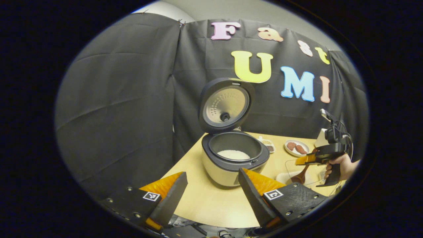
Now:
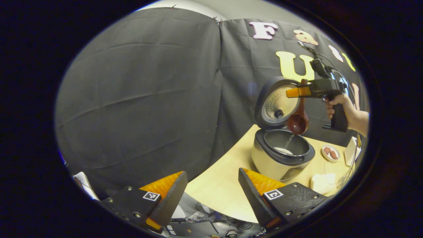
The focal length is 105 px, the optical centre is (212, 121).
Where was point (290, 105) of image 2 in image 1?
[239, 105]
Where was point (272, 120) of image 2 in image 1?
[218, 123]
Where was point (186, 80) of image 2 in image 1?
[137, 88]
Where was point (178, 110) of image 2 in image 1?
[131, 120]
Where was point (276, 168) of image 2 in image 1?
[224, 174]
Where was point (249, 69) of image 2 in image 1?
[202, 72]
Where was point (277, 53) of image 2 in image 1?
[233, 52]
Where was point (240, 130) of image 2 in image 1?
[197, 134]
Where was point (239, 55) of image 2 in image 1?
[193, 58]
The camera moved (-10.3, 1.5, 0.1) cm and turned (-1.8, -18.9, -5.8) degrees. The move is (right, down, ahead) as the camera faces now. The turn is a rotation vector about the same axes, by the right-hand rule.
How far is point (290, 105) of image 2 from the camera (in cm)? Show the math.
Match in image 1: (239, 105)
Lens distortion: too large to triangulate
Estimated depth ≈ 40.4 cm
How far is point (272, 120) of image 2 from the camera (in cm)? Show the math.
Match in image 1: (218, 123)
Lens distortion: too large to triangulate
Estimated depth ≈ 45.4 cm
